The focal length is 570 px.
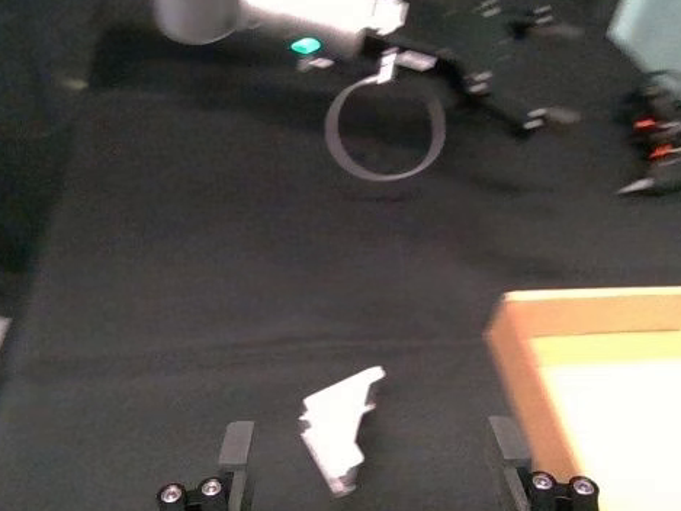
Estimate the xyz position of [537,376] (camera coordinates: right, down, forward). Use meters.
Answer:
(0.101, 0.062, 0.297)

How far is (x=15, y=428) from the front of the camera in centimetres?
27.6

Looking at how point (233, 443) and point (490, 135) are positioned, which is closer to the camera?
point (233, 443)

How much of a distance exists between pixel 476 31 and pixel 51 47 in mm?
739

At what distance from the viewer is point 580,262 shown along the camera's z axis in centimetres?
41.6

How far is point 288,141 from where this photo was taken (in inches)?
18.06

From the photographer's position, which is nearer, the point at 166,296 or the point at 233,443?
the point at 233,443

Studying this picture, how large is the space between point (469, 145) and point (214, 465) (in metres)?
0.338

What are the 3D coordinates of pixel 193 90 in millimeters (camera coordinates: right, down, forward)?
(-127, -143, 487)

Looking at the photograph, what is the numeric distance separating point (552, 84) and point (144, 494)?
53.6cm

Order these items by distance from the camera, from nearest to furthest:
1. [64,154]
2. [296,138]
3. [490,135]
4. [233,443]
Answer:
[233,443]
[64,154]
[296,138]
[490,135]

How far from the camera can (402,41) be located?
36.0 cm

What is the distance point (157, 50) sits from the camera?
0.524 m

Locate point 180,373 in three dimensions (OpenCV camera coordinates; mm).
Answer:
(-86, 64, 308)

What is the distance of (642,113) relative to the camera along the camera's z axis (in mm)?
531

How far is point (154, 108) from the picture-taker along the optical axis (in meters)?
0.464

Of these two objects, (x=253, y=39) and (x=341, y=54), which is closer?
(x=341, y=54)

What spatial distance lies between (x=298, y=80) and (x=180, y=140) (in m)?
0.137

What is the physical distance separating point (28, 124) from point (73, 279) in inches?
29.55

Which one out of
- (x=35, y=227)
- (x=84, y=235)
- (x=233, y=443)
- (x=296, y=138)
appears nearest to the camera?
(x=233, y=443)

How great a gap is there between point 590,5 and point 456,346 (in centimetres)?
86.7

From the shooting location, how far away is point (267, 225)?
1.287ft

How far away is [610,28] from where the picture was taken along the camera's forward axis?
39.99 inches
